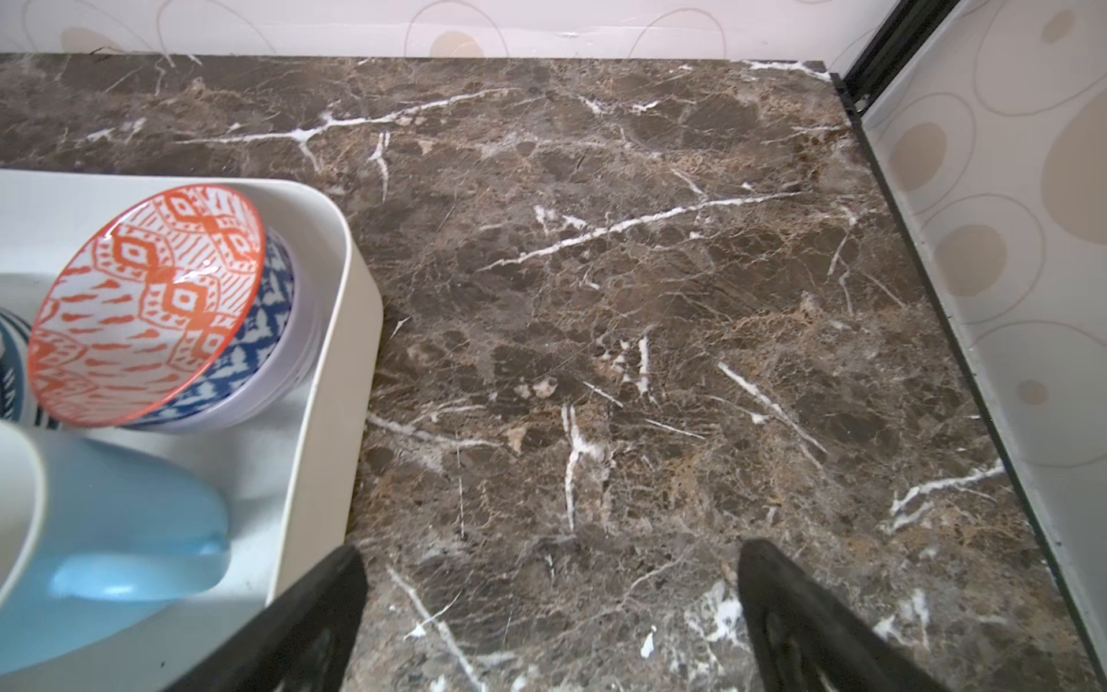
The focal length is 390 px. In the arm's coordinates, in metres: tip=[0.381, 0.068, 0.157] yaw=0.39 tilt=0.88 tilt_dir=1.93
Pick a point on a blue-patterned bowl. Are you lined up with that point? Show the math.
Blue-patterned bowl: pixel (258, 347)
Where the gripper would land if it went straight down: (543, 540)
Error right in the image: about -0.134 m
Error up in the image: about 0.080 m
Image right, in the arm's axes = (cos(yaw), sin(yaw)) = (cos(0.39), sin(0.39)) = (0.925, 0.380)
Image up, in the arm's axes = (-sin(yaw), cos(yaw)) = (-0.380, 0.925)
Move = error right * image right + error up * image up = -0.134 * (0.925, 0.380) + 0.080 * (-0.380, 0.925) = (-0.154, 0.023) m
Goal = tip + move = (0.381, 0.068) + (-0.154, 0.023) = (0.227, 0.091) m
Distance to move = sqrt((-0.154)^2 + 0.023^2) = 0.156 m
Lined up (within 0.02 m)? 0.156 >= 0.02, so no
